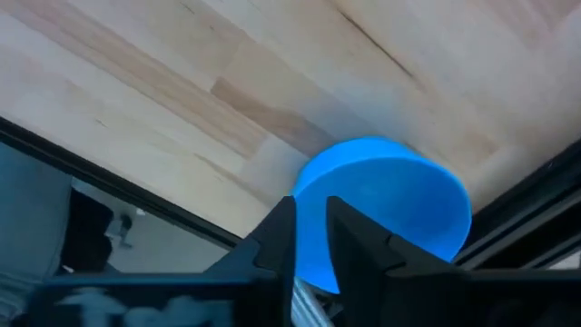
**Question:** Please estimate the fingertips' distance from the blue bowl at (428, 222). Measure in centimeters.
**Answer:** 13.3 cm

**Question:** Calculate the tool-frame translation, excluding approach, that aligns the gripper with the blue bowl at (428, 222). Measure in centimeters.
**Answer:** right 8.7 cm and down 5.7 cm

